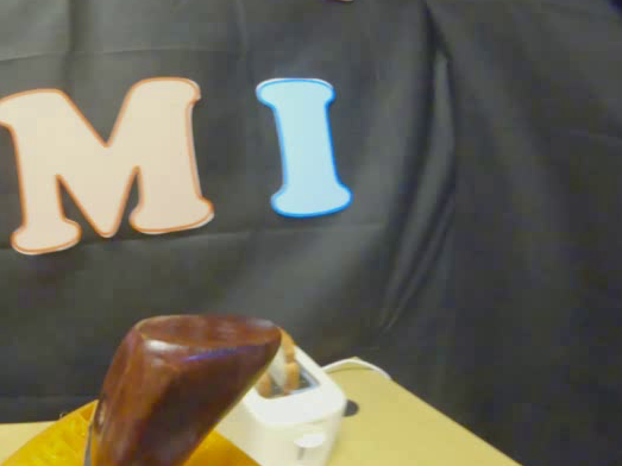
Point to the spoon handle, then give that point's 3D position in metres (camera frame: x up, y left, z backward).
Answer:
[171,402], at (-0.035, 0.023, -0.060)

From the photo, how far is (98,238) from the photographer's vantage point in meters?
0.558

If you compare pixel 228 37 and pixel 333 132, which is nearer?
pixel 228 37

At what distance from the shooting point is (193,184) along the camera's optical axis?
641 mm

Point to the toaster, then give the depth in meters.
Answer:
(296, 416), 0.390 meters

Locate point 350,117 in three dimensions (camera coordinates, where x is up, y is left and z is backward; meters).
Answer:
(0.276, -0.105, -0.799)

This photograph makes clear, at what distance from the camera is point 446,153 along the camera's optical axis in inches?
36.24

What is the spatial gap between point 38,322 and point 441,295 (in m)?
0.945

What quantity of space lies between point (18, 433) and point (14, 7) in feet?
2.844

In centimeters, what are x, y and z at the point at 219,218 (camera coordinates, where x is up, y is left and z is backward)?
(3.1, 16.6, -67.4)

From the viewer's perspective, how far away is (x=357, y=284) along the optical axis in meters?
0.814

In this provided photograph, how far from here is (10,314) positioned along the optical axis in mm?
478

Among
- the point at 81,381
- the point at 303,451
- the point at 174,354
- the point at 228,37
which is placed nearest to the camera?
the point at 174,354

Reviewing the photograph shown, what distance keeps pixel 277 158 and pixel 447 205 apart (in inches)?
19.33

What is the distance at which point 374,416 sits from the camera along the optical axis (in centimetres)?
60.3

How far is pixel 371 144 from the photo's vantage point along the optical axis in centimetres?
82.2

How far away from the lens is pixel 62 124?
1.621 feet

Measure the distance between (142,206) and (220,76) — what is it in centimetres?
32.0

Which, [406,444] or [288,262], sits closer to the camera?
[406,444]
